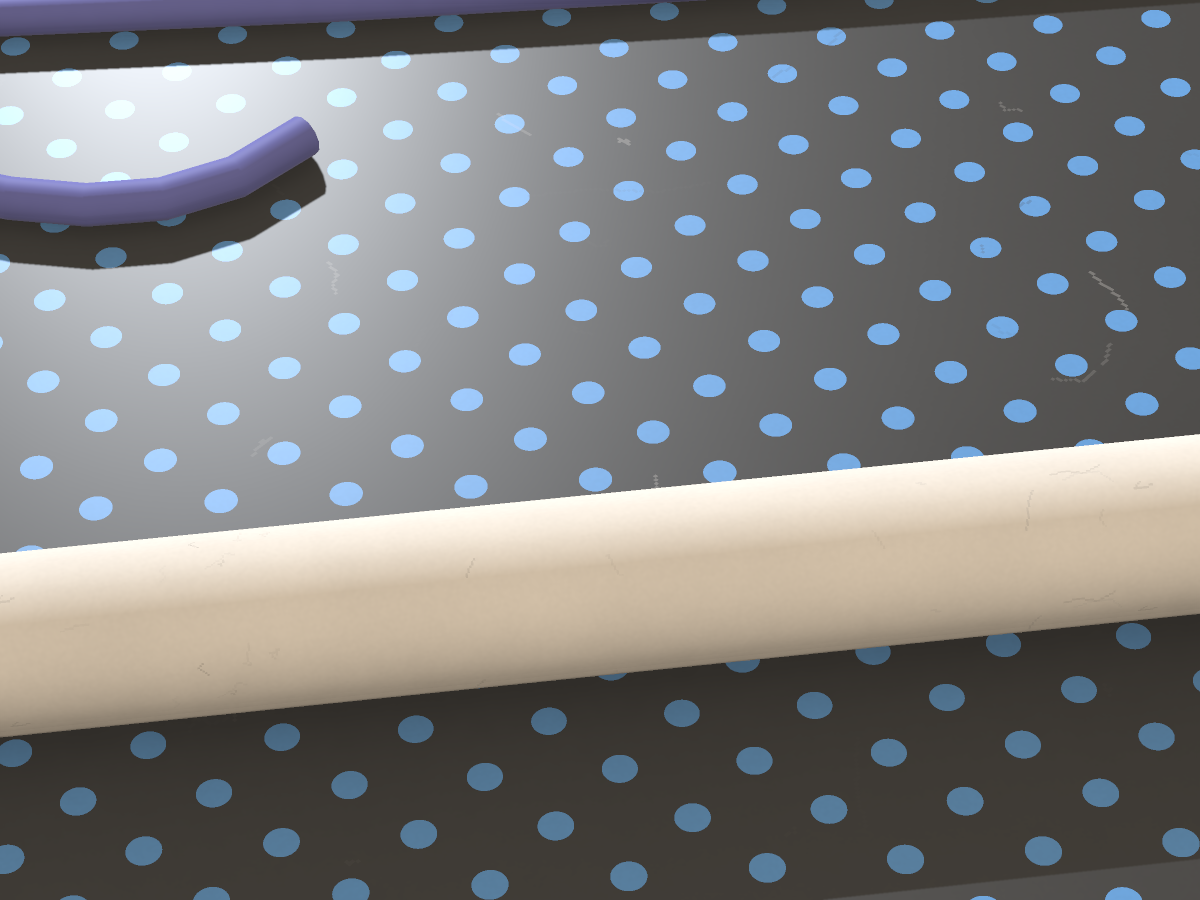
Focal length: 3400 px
A straight line from the surface at (328,657) to the surface at (142,586) would be 26 millimetres long.
From where the picture was taken, the surface at (142,586) is about 450 millimetres away.
The z-distance from the camera to the surface at (1181,636) is 474 millimetres.
As the crow flies, the surface at (201,573) to the surface at (1006,826) is 112 millimetres.
A straight line from the surface at (253,658) to the surface at (1007,578) would be 101 millimetres long.
The camera depth at the surface at (253,658) is 450 millimetres.
